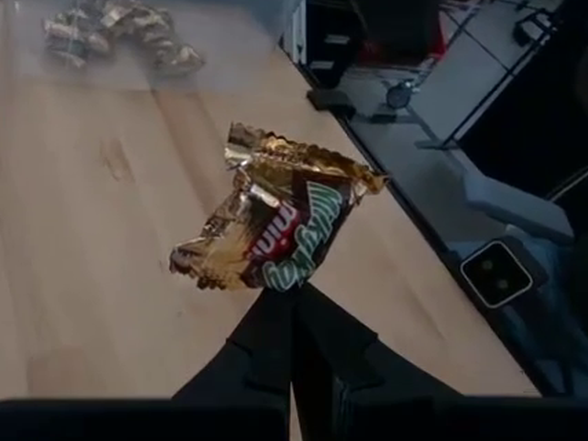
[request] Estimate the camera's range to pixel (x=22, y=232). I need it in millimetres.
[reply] about 245 mm
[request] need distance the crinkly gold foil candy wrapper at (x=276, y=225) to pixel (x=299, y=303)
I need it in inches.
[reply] about 0.7 in
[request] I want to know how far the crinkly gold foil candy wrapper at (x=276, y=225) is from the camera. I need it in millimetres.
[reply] about 98 mm
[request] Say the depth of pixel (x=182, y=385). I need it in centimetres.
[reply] about 23.5 cm
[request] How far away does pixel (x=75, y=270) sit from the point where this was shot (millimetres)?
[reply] about 246 mm
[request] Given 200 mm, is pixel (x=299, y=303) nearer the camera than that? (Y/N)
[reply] Y
